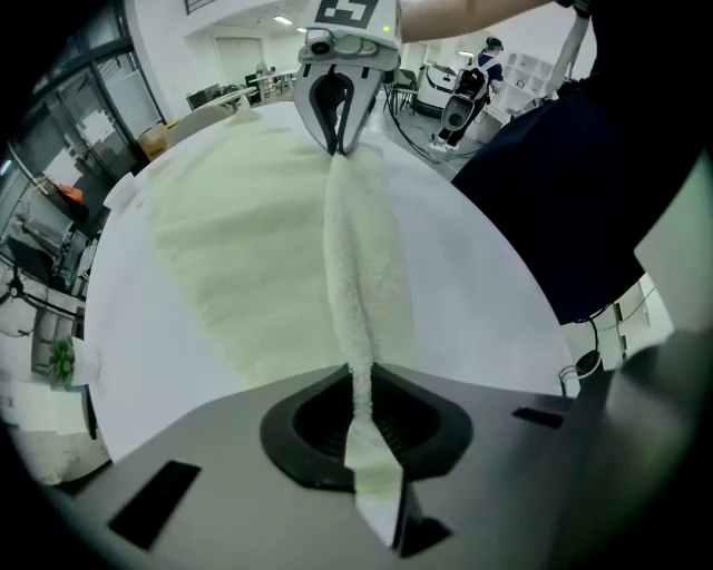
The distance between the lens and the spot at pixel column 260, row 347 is 11.7 cm.
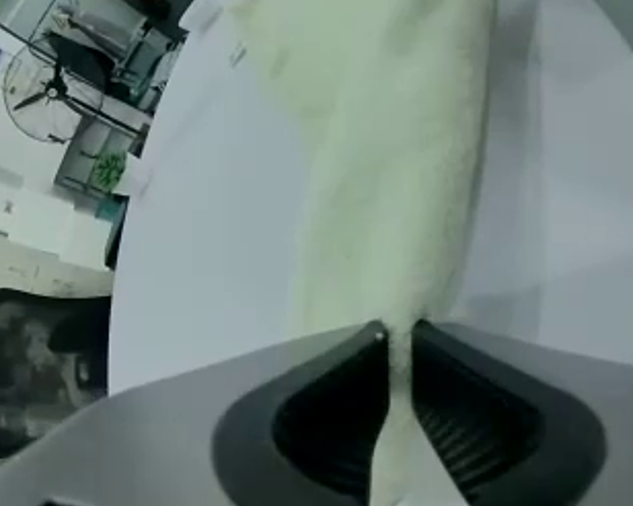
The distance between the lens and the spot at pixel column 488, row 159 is 14.8 cm.
